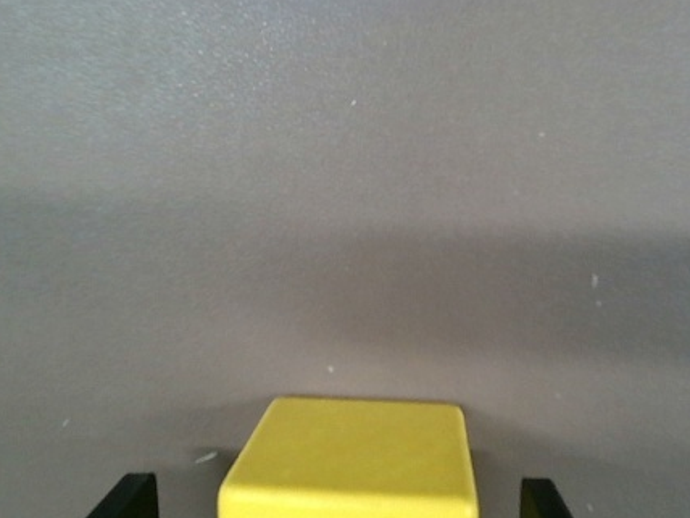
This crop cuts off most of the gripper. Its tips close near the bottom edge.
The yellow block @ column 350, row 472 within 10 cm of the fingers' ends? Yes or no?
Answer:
yes
